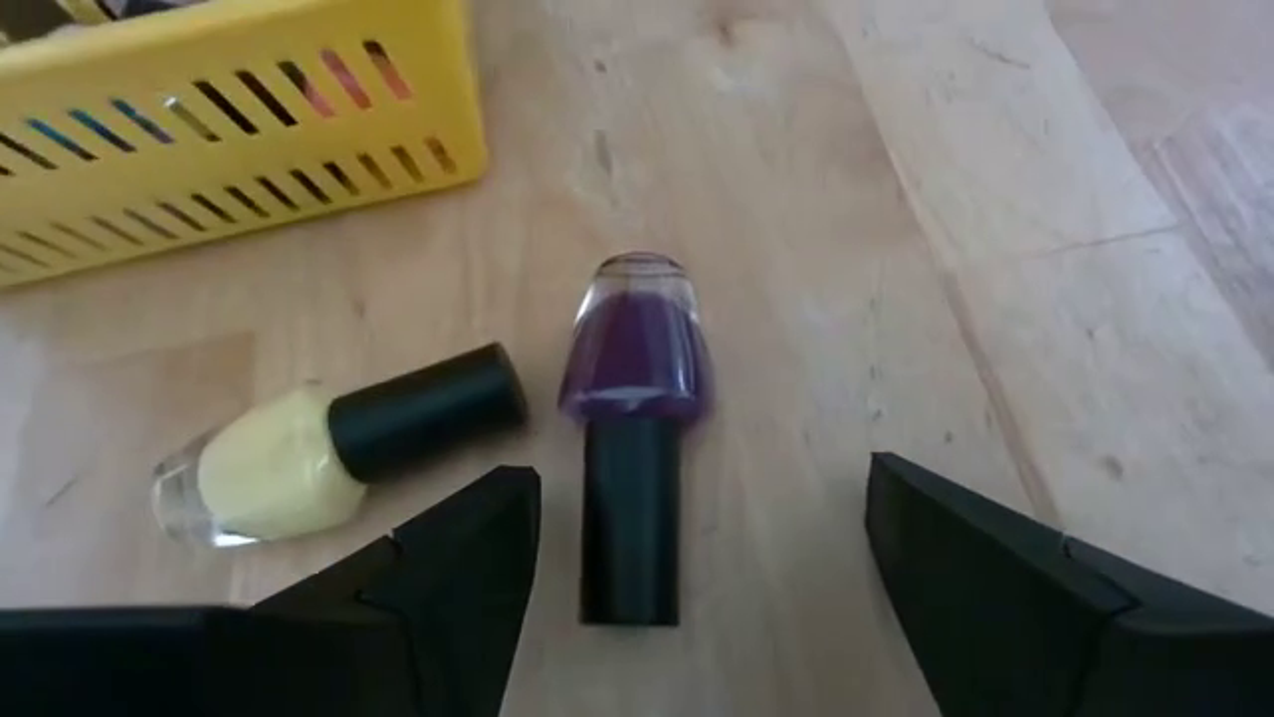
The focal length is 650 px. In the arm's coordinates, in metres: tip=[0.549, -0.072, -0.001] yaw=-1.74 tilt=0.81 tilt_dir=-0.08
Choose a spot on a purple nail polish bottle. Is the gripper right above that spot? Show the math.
Purple nail polish bottle: pixel (636, 431)
Spot straight below the gripper: (701, 477)
Error right in the picture ≈ -0.010 m
Error up in the picture ≈ 0.003 m
Picture right, in the arm's axes = (cos(yaw), sin(yaw)) = (cos(-1.74), sin(-1.74)) = (-0.168, -0.986)
Picture up, in the arm's axes = (-sin(yaw), cos(yaw)) = (0.986, -0.168)
Move = error right · picture right + error up · picture up = -0.010 · (-0.168, -0.986) + 0.003 · (0.986, -0.168) = (0.005, 0.009) m
Target = tip + move = (0.549, -0.072) + (0.005, 0.009) = (0.554, -0.063) m
Distance to move = √(0.005² + 0.009²) = 0.010 m
Lined up (within 0.02 m)? 0.010 < 0.02, so yes
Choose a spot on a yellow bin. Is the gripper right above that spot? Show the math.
Yellow bin: pixel (219, 100)
Spot straight below the gripper: (701, 477)
Error right in the picture ≈ -0.076 m
Error up in the picture ≈ 0.054 m
Picture right, in the arm's axes = (cos(yaw), sin(yaw)) = (cos(-1.74), sin(-1.74)) = (-0.168, -0.986)
Picture up, in the arm's axes = (-sin(yaw), cos(yaw)) = (0.986, -0.168)
Move = error right · picture right + error up · picture up = -0.076 · (-0.168, -0.986) + 0.054 · (0.986, -0.168) = (0.066, 0.066) m
Target = tip + move = (0.549, -0.072) + (0.066, 0.066) = (0.615, -0.006) m
Distance to move = √(0.066² + 0.066²) = 0.093 m
Lined up (within 0.02 m)? 0.093 ≥ 0.02, so no
